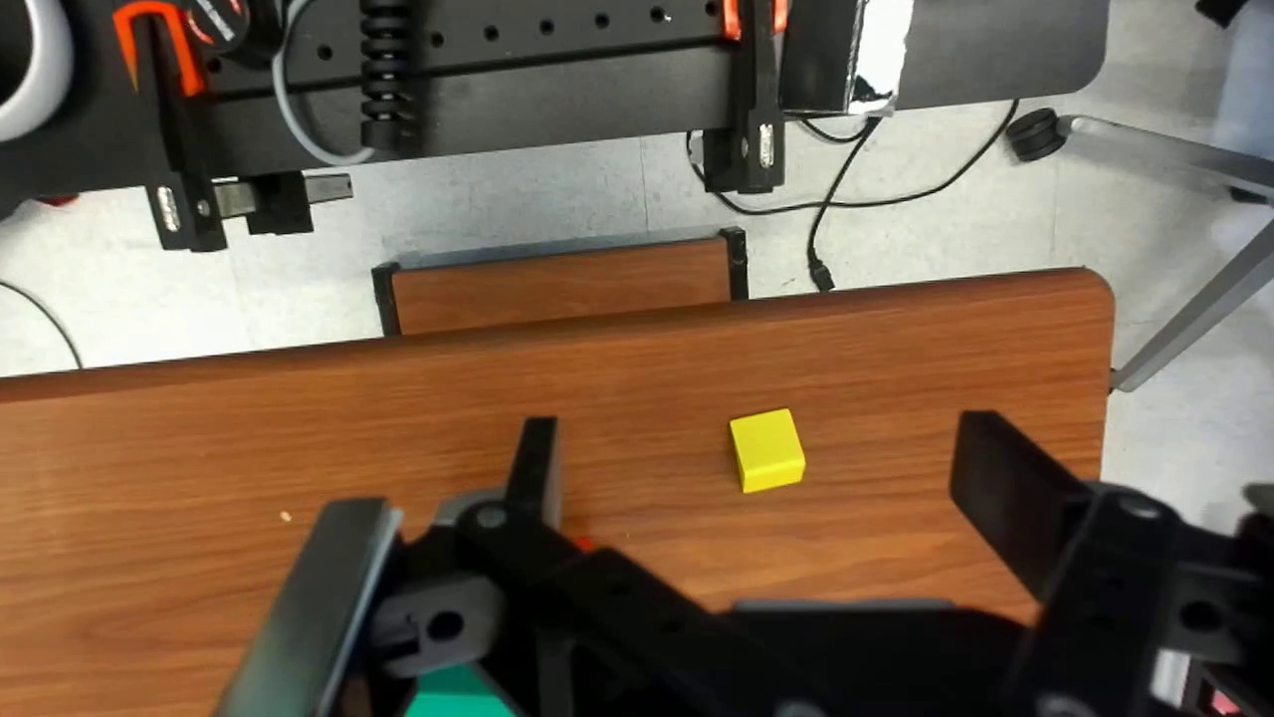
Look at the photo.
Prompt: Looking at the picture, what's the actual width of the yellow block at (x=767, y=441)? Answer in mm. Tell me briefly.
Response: The true width of the yellow block at (x=767, y=441) is 31 millimeters.

